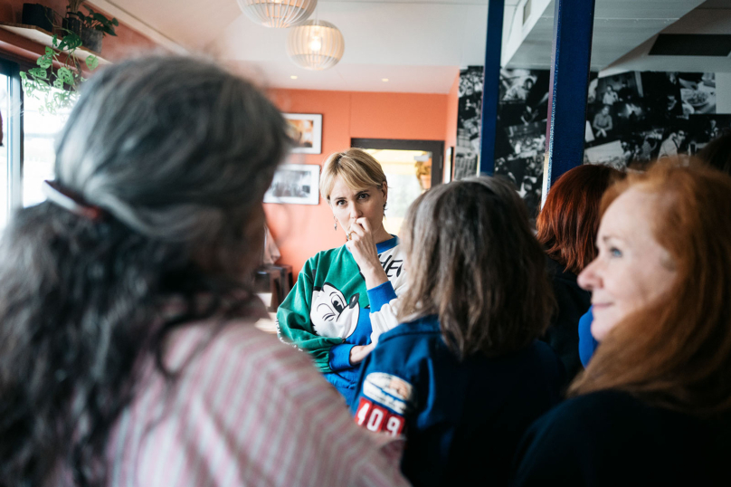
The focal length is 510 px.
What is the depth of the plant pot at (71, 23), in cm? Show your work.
Opposite edges: (76, 13), (76, 34)
Physical span ≈ 13.6 cm
Apparent span = 34 - 13 = 21 px
Depth = focal length × physical span / apparent span = 510 × 13.6 / 21 = 330.3 cm
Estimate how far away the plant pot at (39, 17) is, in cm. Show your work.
Opposite edges: (21, 11), (53, 20)
Physical span ≈ 19.6 cm
Apparent span = √((53 - 21)² + (20 - 11)²) = 33 px
Depth = focal length × physical span / apparent span = 510 × 19.6 / 33 = 302.9 cm
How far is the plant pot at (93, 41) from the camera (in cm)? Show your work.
Opposite edges: (92, 28), (92, 51)
Physical span ≈ 15.6 cm
Apparent span = 51 - 28 = 23 px
Depth = focal length × physical span / apparent span = 510 × 15.6 / 23 = 345.9 cm
